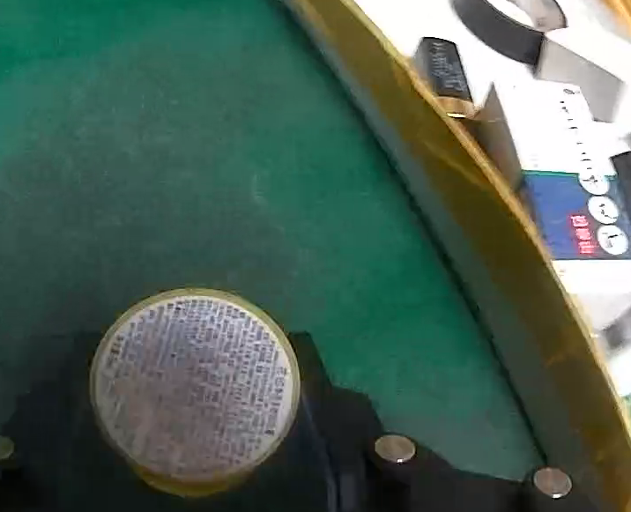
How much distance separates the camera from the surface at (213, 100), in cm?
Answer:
18.1
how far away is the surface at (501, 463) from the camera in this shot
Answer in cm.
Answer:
14.1
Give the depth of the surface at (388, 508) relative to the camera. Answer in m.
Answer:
0.082
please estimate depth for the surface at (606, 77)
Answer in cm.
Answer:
19.0
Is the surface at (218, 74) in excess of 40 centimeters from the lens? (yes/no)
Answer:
no
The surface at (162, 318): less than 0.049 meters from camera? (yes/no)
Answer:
no
